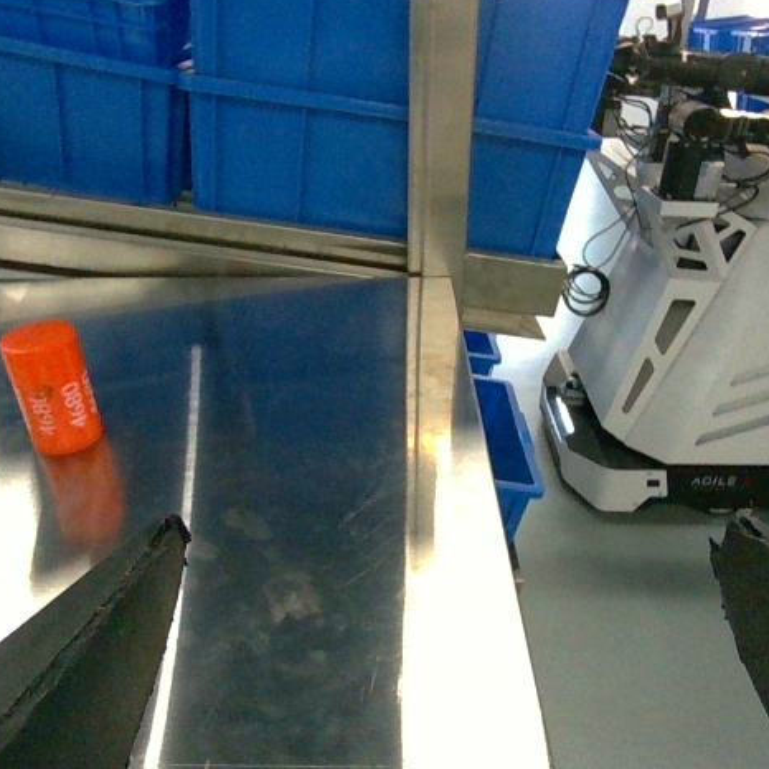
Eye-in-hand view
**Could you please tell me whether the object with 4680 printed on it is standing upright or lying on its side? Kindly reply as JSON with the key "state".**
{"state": "upright"}

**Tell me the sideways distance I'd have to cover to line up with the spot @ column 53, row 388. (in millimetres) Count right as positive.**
-233

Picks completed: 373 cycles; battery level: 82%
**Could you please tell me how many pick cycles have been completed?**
373 pick cycles have been completed.

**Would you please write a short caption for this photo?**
Metal workbench beside a wheeled robot

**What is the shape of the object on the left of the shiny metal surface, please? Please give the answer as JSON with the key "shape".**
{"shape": "cylinder"}

